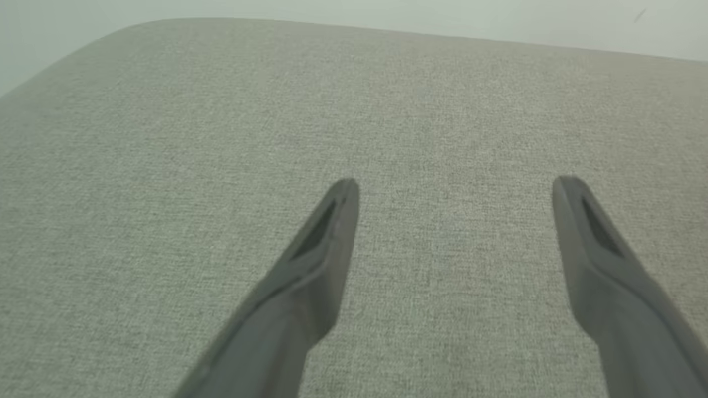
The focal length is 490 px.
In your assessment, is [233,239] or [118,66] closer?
[233,239]

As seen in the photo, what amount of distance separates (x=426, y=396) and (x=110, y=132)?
0.250 metres

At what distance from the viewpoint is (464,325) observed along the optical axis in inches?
7.85

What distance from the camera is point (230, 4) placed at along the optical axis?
2.129 ft

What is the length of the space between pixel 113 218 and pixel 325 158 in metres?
0.107

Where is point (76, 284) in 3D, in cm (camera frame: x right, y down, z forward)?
(-11.8, 3.6, 23.1)

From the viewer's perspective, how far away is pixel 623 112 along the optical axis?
1.020ft

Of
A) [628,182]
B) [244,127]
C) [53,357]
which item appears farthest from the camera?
[244,127]

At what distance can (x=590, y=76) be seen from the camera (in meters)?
0.366

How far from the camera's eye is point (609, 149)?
0.904 ft

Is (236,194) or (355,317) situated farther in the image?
(236,194)

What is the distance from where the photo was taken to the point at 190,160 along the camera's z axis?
0.290 m

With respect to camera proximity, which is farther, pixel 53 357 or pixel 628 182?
pixel 628 182

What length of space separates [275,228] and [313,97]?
12.6cm

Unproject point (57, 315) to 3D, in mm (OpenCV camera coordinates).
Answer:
(-119, 48, 221)

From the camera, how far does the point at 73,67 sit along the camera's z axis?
1.388 feet

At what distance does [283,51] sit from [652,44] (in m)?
0.495

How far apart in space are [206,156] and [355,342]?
0.148 meters

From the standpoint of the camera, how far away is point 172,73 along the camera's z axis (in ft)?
1.262

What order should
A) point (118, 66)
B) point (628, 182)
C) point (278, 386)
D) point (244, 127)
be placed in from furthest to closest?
point (118, 66) → point (244, 127) → point (628, 182) → point (278, 386)

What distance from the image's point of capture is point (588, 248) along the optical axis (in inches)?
3.10

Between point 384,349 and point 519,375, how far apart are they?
5.4cm

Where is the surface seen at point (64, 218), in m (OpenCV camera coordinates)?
(-0.140, 0.009, 0.263)
